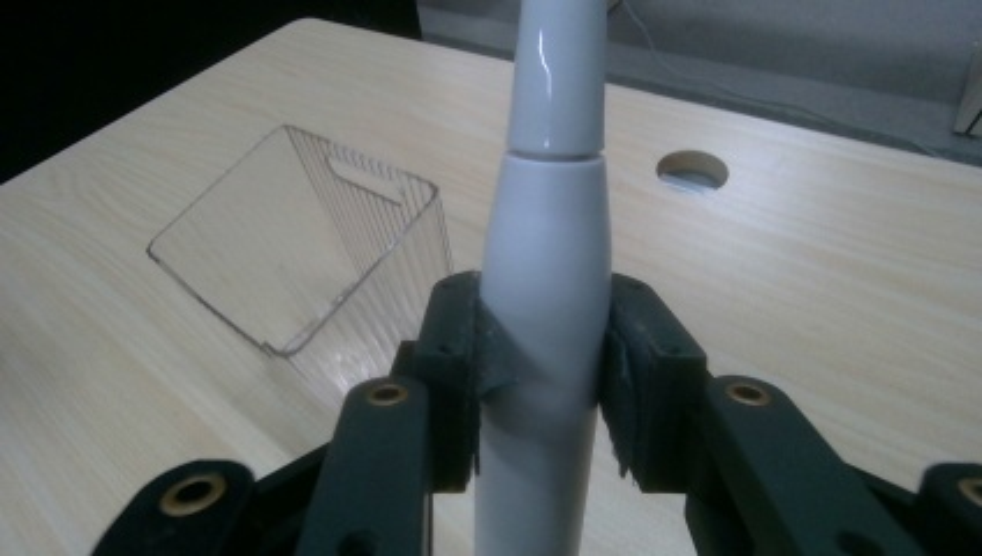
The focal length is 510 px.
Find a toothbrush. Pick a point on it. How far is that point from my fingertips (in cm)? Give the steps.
Where the fingertips would meet: at (529, 307), depth ≈ 11.2 cm
Toothbrush: at (547, 244), depth ≈ 8.2 cm
Forward = object depth − fingertip depth = 8.2 − 11.2 = -3.0 cm
Right of the fingertips ≈ 0.1 cm
Down from the fingertips ≈ -1.2 cm
Total distance = √(forward² + right² + down²) = √((-3.0)² + 0.1² + (-1.2)²) = 3.2 cm
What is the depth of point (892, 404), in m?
0.24
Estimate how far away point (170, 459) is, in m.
0.27
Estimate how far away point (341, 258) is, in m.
0.30
